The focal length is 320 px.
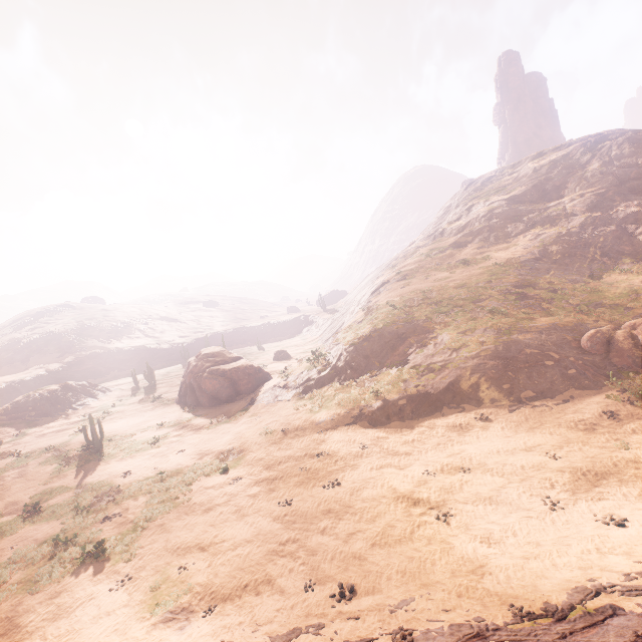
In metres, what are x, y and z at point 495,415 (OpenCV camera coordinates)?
(9.30, 5.07, 17.16)

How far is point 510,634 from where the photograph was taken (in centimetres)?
658

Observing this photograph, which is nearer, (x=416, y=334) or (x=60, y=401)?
(x=416, y=334)

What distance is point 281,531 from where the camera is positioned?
12.2m

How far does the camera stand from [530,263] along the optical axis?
3188 centimetres

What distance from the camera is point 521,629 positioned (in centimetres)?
668

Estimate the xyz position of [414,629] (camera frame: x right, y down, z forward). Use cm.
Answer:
(211, 695, 723)

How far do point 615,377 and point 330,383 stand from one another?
16.6m

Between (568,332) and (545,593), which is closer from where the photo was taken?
(545,593)

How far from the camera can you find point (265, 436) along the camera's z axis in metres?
20.1

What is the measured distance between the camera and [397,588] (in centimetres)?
891

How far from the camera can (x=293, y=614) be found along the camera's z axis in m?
8.65

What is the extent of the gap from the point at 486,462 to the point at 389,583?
7157 millimetres

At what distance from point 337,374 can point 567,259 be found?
86.7 ft

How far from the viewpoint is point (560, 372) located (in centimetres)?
1820

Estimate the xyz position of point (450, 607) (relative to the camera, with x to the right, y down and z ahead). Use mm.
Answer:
(3152, 6949, 7789)

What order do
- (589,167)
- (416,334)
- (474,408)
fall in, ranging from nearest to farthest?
(474,408) → (416,334) → (589,167)

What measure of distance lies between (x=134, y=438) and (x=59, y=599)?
15.8 m

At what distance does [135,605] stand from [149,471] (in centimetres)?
1009

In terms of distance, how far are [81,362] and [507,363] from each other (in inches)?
2943

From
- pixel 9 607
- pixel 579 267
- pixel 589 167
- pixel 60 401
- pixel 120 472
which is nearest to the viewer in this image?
pixel 9 607

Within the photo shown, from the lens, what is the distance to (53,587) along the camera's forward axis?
11641 millimetres

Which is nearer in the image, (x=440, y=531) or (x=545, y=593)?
(x=545, y=593)
